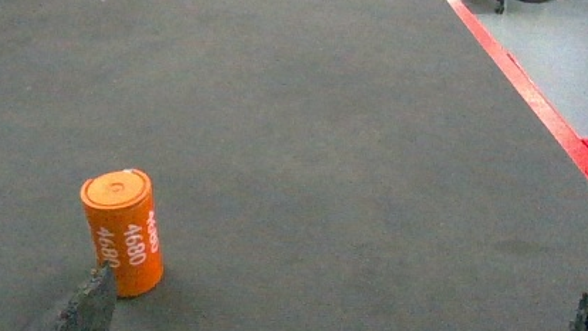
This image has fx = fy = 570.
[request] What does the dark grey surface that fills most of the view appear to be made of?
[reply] Rubber or fabric matting
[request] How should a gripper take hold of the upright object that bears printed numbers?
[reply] Gently, around its sides
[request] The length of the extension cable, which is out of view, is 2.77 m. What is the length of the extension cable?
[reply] The extension cable is 2.77 m long.
[request] What's the real length of the orange battery at pixel x=122, y=230, longest dimension?
[reply] 0.088 m.
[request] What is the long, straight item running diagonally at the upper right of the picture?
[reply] A red strip
[request] What would you say the width of the orange battery at pixel x=122, y=230 is?
[reply] 0.042 m.
